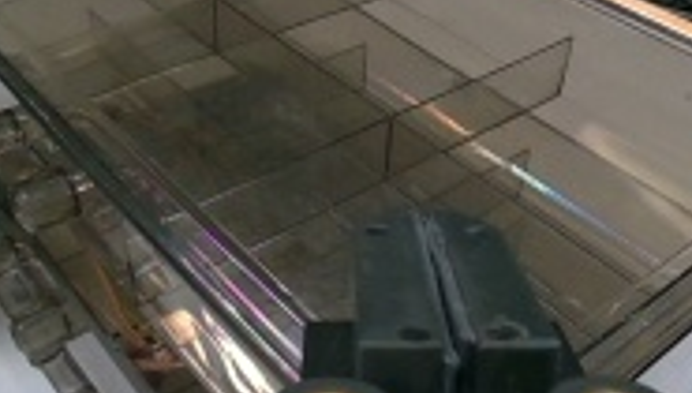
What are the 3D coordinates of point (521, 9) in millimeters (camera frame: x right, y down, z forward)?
(48, -51, 225)

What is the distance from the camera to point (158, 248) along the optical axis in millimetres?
111

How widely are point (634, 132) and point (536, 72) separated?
0.03 metres

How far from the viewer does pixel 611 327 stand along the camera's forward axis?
0.396ft

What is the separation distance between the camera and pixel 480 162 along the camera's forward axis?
0.20 metres

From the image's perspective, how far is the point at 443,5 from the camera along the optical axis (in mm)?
247

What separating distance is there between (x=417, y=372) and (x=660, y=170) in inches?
5.77

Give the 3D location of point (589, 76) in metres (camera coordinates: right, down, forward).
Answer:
(0.064, -0.031, 0.214)

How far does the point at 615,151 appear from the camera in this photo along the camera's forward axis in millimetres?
211

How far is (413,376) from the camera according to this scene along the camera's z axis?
0.08m

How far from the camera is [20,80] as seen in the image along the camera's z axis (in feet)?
0.53

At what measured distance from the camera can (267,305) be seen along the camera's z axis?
0.10m

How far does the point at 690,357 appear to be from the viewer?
132mm

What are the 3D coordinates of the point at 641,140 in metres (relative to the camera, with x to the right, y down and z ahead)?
(0.075, -0.014, 0.205)

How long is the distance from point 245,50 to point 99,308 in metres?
0.10

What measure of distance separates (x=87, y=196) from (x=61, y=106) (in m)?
0.02

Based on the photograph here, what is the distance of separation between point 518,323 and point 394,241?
0.078 feet
